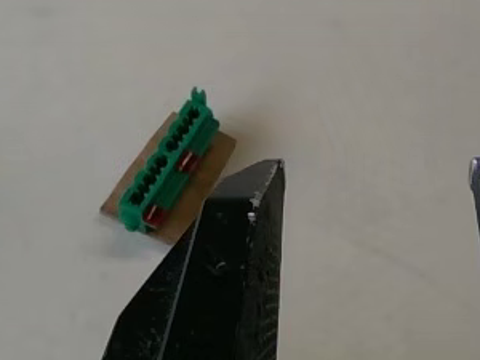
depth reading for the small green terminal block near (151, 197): 18.2 centimeters
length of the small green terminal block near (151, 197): 4.6 centimeters
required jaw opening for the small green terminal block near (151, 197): 1.3 centimeters
